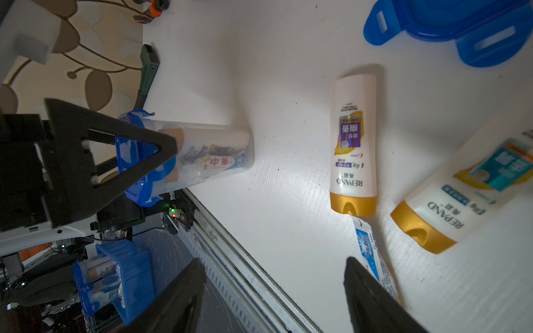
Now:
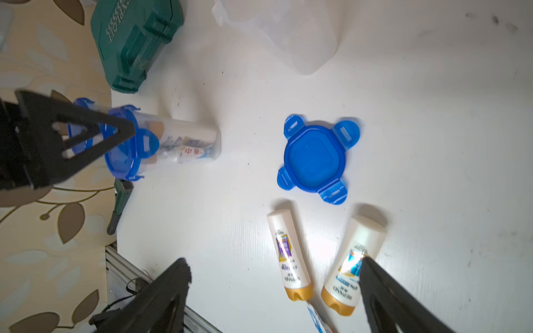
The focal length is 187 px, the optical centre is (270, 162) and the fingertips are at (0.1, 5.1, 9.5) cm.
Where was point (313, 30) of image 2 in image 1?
out of view
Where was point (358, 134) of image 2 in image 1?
out of view
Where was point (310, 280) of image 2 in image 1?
[376, 193]
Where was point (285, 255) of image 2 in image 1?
[349, 145]
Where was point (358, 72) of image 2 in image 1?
out of view
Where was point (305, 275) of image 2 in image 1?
[372, 184]
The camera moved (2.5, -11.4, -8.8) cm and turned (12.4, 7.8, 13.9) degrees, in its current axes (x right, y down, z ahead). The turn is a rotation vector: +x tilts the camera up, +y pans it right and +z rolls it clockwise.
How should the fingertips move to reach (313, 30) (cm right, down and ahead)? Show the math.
In image 1: out of view, so can't triangulate
Depth by eye ≈ 19.2 cm
Right of the camera ≈ 4.4 cm
Down from the camera ≈ -12.7 cm
Offset = (right, down, depth) − fingertips = (4.4, -12.7, 19.2) − (0.1, 5.1, 9.5) = (4.3, -17.8, 9.7) cm
Would closing now pinch that exact spot? no
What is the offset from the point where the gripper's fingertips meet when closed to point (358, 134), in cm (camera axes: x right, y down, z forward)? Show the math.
In image 1: out of view, so can't triangulate
Depth by eye ≈ 22.2 cm
Right of the camera ≈ 10.4 cm
Down from the camera ≈ -3.1 cm
Offset = (right, down, depth) − fingertips = (10.4, -3.1, 22.2) − (0.1, 5.1, 9.5) = (10.3, -8.2, 12.7) cm
Would closing now pinch that exact spot? no
